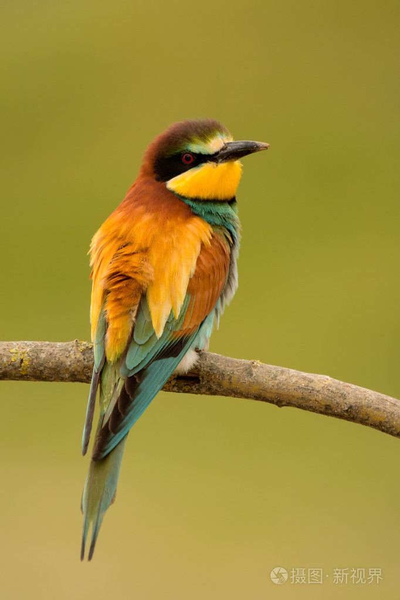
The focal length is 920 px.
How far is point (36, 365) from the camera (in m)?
0.463
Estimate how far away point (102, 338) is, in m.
0.443
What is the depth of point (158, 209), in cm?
48.3
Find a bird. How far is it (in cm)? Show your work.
Position in the image: (159, 287)
Edges: (81, 556), (210, 119)
Size in the image = √((210 − 81)² + (556 − 119)²) = 456 px
Actual size ≈ 23.0 cm
Distance = focal length × actual size / size in the image = 920 × 23.0 / 456 = 46.4 cm
